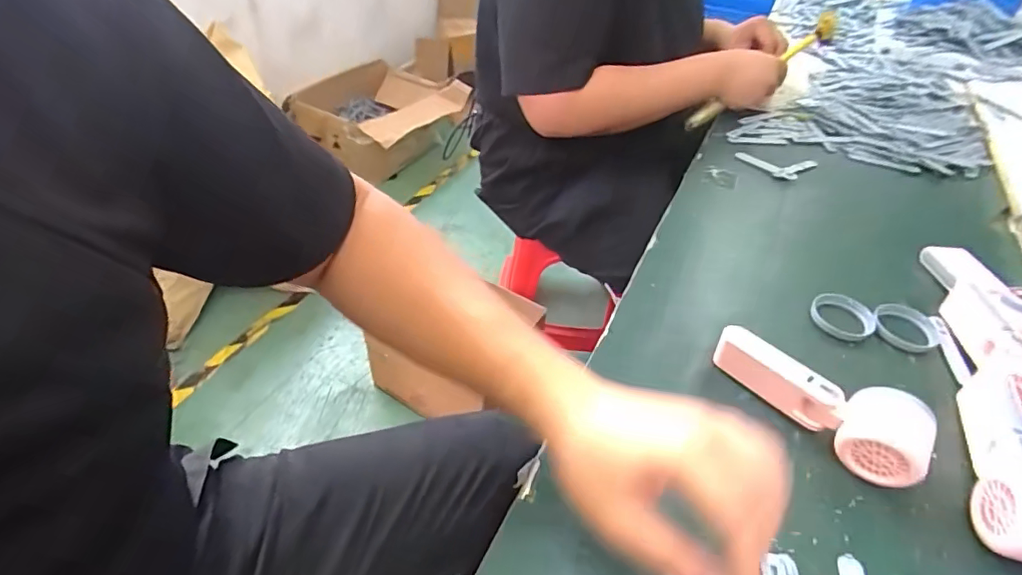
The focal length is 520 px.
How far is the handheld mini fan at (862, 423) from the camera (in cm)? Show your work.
Endpoints: (712, 359), (933, 448)
Real span ≈ 19.6 cm
Span in pixels = √((933 - 712)² + (448 - 359)²) = 238 px
Depth = focal length · real span / span in pixels = 520 · 19.6 / 238 = 42.8 cm
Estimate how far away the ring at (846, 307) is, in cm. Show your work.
Endpoints: (812, 301), (874, 332)
Real span ≈ 7.2 cm
Span in pixels = √((874 - 812)² + (332 - 301)²) = 69 px
Depth = focal length · real span / span in pixels = 520 · 7.2 / 69 = 54.3 cm
